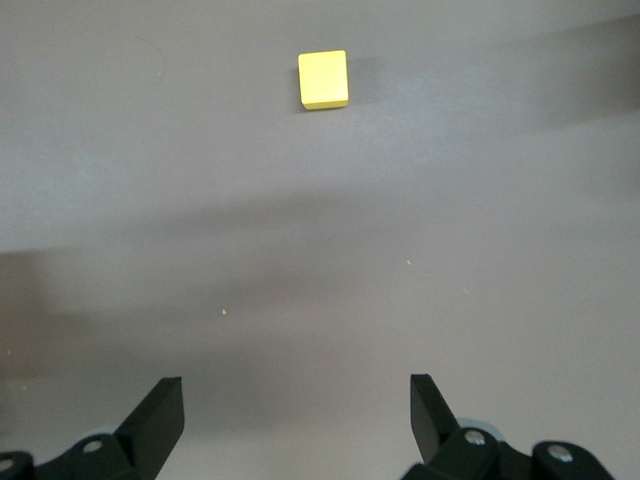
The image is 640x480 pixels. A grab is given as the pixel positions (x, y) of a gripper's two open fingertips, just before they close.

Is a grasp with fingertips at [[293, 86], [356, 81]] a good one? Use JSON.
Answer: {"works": true}

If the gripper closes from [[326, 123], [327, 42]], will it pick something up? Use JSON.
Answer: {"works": true}

